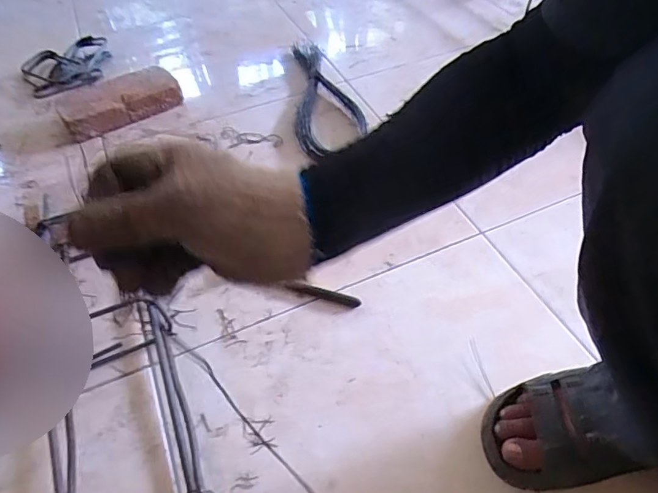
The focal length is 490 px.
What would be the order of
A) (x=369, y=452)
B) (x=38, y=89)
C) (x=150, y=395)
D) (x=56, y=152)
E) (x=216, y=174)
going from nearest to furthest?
(x=216, y=174), (x=369, y=452), (x=150, y=395), (x=56, y=152), (x=38, y=89)

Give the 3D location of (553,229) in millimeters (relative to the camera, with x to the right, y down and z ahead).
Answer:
(354, -27, 753)

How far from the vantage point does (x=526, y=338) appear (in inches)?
24.45

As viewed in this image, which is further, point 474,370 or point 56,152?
point 56,152

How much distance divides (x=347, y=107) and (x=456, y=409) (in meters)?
0.67

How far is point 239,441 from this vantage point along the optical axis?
1.890ft

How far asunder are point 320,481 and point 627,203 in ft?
1.34

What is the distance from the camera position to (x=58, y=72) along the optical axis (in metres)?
1.13

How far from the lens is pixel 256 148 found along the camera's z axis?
926 mm

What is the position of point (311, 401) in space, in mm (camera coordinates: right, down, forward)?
(-20, 187, 595)

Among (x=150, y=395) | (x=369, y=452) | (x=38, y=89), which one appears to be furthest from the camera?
(x=38, y=89)

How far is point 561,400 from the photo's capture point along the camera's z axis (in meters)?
0.52

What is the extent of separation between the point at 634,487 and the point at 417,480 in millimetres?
224

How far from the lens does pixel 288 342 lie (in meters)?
0.65

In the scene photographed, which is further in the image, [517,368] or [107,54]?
[107,54]

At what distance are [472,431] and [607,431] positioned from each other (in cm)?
13.9

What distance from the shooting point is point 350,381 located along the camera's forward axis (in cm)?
60.8

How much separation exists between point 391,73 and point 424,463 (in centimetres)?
86.9

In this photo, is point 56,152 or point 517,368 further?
point 56,152

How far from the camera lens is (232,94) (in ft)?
3.42

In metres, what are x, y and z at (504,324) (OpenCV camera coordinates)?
(0.235, 0.105, 0.646)

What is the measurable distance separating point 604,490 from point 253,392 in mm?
403

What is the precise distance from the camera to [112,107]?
94.8 cm
